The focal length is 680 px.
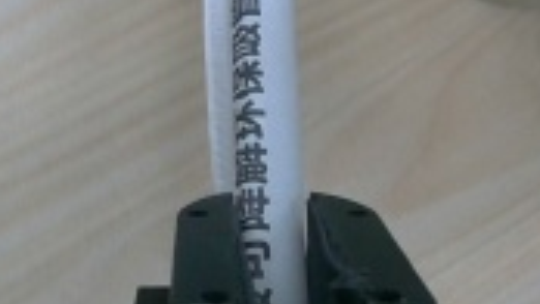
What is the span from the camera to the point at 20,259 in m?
0.154

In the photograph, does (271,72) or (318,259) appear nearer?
(318,259)

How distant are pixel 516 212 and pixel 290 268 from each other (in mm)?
99

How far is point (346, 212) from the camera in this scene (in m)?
0.100

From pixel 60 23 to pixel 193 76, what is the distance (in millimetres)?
43

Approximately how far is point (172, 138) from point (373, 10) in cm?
7.7

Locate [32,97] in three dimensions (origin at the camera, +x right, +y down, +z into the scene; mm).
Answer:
(-64, -15, 179)

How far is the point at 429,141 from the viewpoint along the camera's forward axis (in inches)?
7.31

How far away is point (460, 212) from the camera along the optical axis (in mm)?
174

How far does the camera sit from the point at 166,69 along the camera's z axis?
19.0 centimetres

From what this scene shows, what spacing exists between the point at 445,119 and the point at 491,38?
0.036 m

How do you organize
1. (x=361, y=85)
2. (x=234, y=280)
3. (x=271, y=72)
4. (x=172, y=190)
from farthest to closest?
(x=361, y=85)
(x=172, y=190)
(x=271, y=72)
(x=234, y=280)

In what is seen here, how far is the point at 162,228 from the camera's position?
0.162 m

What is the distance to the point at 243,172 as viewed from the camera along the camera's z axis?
0.348 feet

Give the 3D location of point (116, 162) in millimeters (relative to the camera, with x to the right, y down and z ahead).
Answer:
(-40, 3, 171)

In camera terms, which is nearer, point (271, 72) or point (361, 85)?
point (271, 72)

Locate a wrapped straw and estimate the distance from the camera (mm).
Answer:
(249, 69), 115 mm

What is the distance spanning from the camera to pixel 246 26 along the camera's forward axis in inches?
4.68
